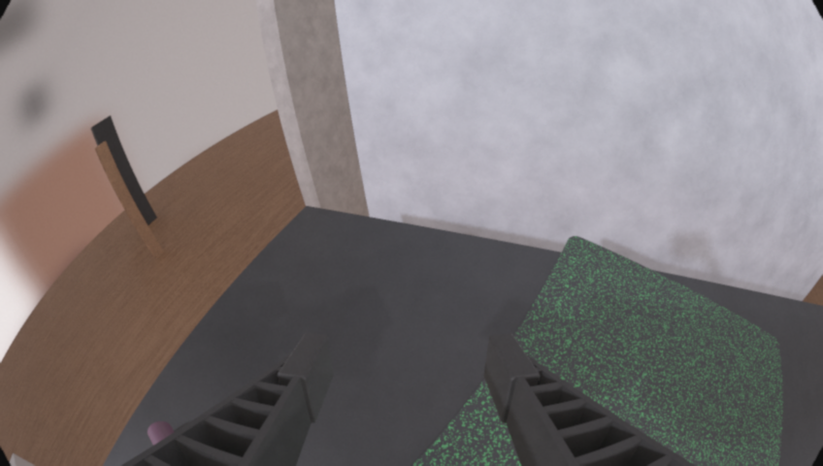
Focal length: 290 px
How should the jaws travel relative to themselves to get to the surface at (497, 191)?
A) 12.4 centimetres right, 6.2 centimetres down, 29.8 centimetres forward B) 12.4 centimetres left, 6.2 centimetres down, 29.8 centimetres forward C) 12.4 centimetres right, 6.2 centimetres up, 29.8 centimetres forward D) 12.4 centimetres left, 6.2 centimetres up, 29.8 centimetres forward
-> C
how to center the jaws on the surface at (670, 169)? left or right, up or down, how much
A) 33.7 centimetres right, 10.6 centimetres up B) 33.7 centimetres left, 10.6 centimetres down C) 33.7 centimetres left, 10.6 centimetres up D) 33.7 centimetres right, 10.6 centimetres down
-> A
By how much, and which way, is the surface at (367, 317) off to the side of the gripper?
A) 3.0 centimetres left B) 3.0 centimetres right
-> A
